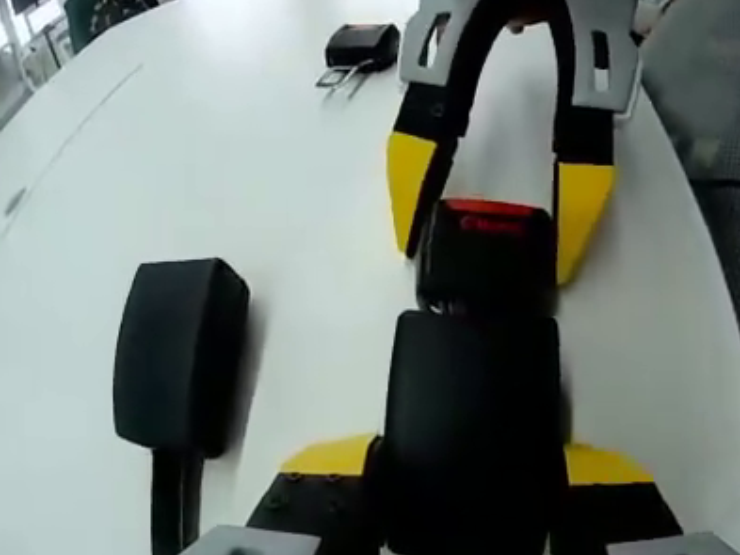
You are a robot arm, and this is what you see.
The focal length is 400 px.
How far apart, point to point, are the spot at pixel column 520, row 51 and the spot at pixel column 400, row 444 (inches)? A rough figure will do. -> 12 inches
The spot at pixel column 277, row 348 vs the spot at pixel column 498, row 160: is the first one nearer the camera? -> yep
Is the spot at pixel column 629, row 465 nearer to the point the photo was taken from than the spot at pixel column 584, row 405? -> yep
